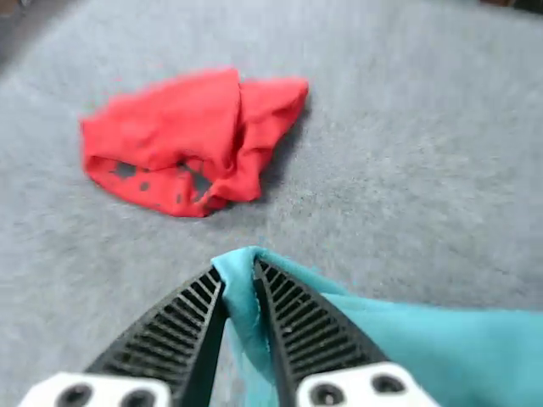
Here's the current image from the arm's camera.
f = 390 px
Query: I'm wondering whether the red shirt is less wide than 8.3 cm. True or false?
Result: false
